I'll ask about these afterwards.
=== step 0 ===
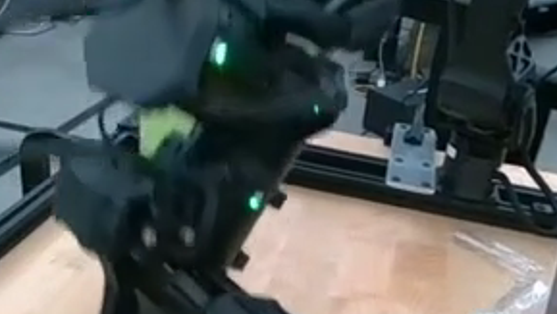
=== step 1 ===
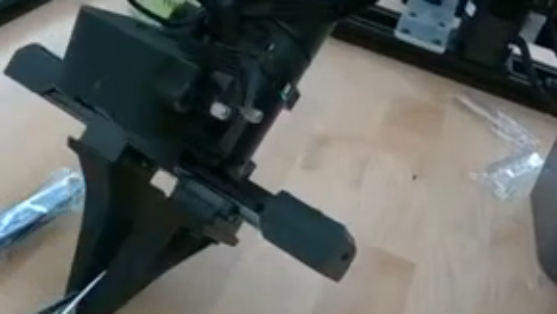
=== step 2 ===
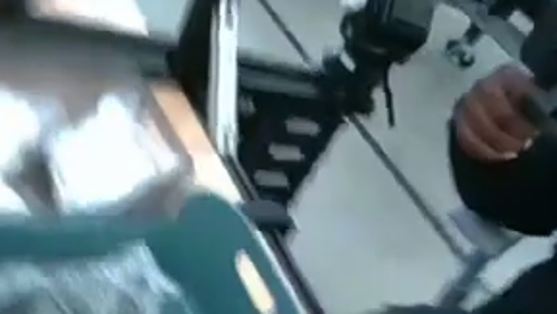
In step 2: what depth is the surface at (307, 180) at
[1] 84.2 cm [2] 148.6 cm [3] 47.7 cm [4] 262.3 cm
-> 1
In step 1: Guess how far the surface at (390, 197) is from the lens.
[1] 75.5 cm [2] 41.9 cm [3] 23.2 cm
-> 2
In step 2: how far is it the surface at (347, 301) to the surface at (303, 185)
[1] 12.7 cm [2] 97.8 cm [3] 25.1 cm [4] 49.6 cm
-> 2
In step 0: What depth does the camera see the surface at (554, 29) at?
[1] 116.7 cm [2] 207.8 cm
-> 1
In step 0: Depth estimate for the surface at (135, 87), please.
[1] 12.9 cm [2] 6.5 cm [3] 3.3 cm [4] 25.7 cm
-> 4
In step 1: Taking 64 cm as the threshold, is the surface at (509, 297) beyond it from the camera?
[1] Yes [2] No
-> 2
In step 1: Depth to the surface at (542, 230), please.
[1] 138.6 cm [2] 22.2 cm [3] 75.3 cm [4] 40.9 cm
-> 4
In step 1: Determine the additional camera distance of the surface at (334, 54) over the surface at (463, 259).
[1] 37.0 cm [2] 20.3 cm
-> 2
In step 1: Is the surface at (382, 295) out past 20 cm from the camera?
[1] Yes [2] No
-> 1
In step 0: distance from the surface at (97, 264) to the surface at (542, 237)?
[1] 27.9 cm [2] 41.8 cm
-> 2
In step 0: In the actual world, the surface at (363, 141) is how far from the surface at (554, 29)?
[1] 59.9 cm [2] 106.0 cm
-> 1
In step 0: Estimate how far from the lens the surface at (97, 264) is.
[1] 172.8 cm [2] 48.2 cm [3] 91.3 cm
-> 2
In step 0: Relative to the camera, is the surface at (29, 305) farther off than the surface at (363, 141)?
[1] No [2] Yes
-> 1
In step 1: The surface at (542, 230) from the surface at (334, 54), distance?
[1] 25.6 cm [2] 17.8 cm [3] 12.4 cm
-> 1
